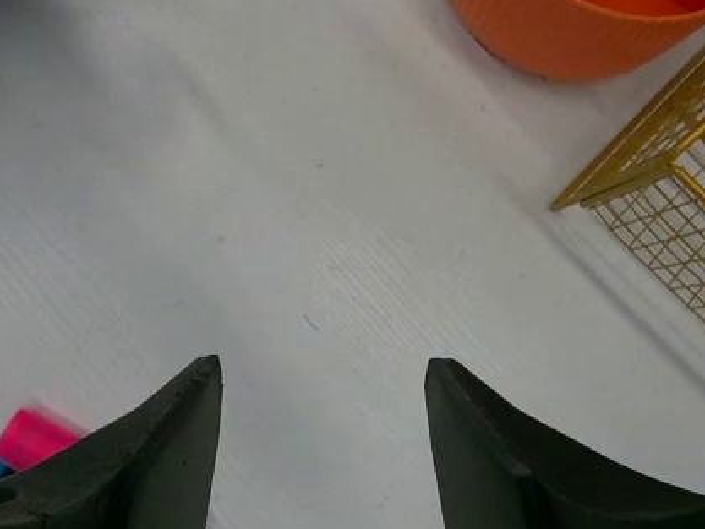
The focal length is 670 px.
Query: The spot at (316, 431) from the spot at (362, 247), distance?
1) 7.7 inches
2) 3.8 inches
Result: 2) 3.8 inches
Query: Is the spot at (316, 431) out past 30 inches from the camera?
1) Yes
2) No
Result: 2) No
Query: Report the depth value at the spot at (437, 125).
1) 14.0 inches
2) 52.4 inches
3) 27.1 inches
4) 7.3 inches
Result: 1) 14.0 inches
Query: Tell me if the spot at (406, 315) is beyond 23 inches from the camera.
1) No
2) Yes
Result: 1) No
